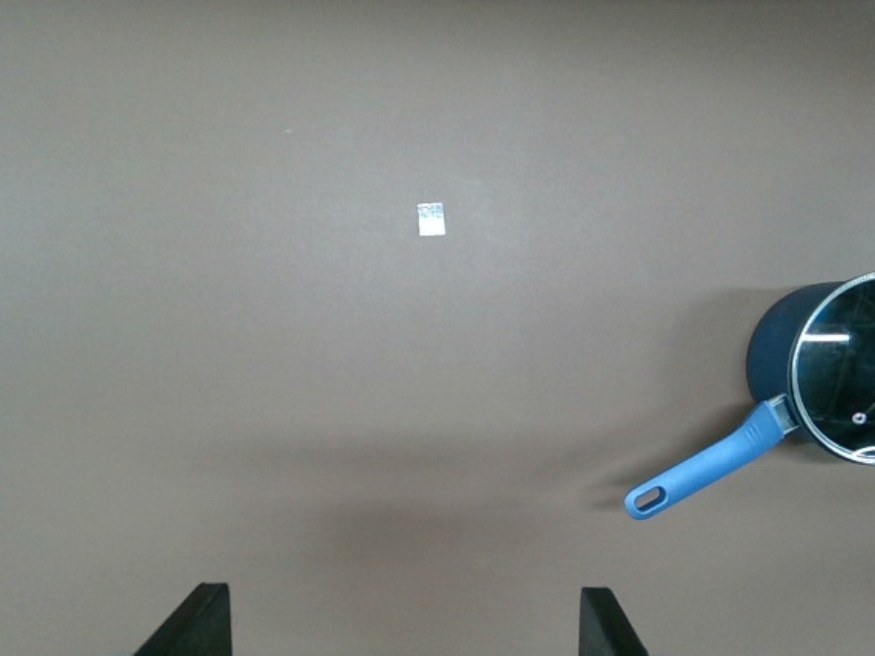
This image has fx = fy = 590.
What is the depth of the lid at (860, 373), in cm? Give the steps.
Physical size ~ 16.2 cm
Edge pixels: (860, 277), (860, 462)
Size in the image = 462 - 277 = 185 px
Depth = focal length * physical size / size in the image = 590 * 16.2 / 185 = 51.7 cm
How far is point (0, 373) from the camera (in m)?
0.59
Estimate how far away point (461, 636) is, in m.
0.62
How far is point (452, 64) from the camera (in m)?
0.57
